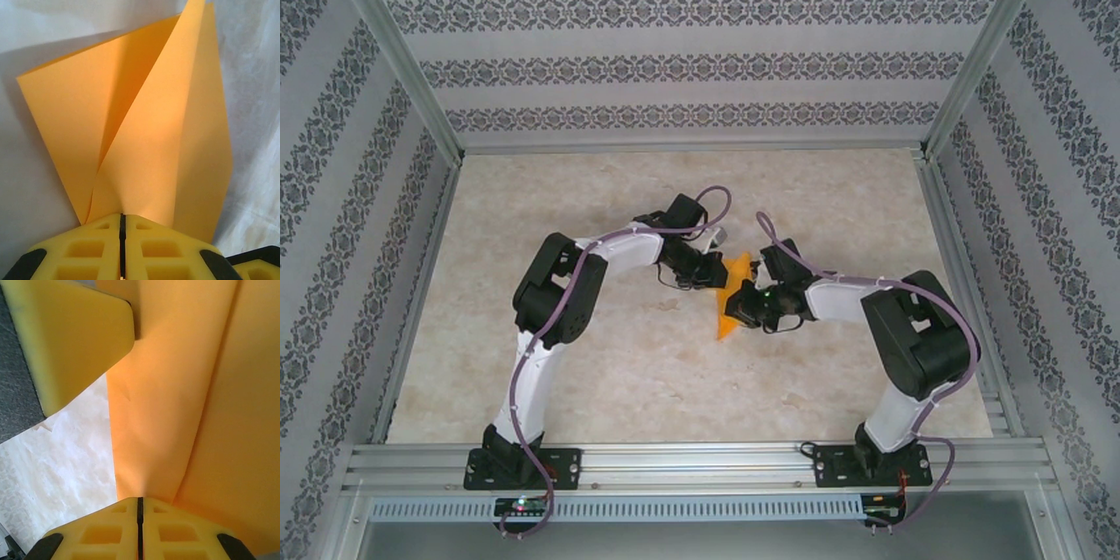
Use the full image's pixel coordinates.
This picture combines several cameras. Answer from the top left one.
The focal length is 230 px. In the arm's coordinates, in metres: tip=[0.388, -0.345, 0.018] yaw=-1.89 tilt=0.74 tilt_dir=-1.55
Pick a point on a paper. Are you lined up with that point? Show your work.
Paper: at (171, 146)
Spot straight below the gripper: (119, 223)
Gap right in the picture: about 0.028 m
Gap up in the picture: about 0.029 m
Picture right, in the arm's axes = (cos(yaw), sin(yaw)) = (cos(-1.89), sin(-1.89)) = (-0.314, -0.949)
Picture up, in the arm's axes = (-sin(yaw), cos(yaw)) = (0.949, -0.314)
Move = gap right * picture right + gap up * picture up = 0.028 * (-0.314, -0.949) + 0.029 * (0.949, -0.314) = (0.019, -0.036) m
New position = tip + move = (0.388, -0.345) + (0.019, -0.036) = (0.407, -0.381) m
Distance to move = sqrt(0.019^2 + (-0.036)^2) = 0.041 m
Lined up (within 0.02 m)? 0.041 >= 0.02, so no
